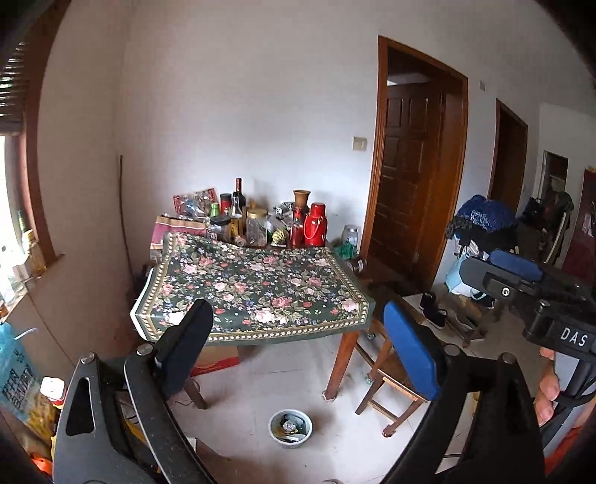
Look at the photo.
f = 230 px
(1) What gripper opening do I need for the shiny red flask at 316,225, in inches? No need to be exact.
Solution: 4 inches
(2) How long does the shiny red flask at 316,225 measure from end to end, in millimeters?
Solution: 198 millimeters
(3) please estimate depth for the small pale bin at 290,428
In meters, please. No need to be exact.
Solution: 0.75 meters
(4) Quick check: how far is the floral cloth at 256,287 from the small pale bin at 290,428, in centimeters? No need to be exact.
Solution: 68 centimeters
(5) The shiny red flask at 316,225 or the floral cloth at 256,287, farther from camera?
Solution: the shiny red flask
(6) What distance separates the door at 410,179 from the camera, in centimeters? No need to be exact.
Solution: 194 centimeters
